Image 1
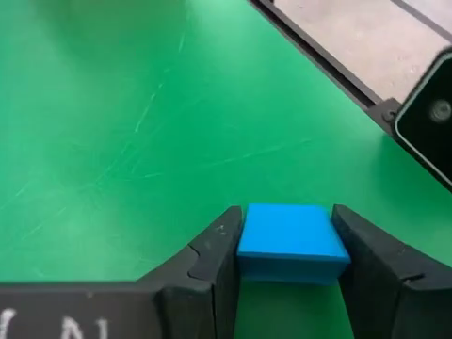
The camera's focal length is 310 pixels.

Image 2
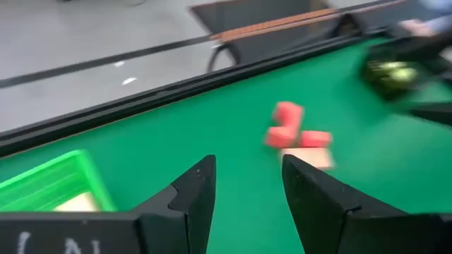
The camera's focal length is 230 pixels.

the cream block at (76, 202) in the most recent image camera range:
220mm
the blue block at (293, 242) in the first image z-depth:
91mm
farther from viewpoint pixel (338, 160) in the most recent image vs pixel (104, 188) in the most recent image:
Pixel (338, 160) in the most recent image
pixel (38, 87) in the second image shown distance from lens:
1318mm
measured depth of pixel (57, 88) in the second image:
1336mm
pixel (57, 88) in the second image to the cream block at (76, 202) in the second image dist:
1443mm
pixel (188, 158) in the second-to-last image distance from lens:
131mm
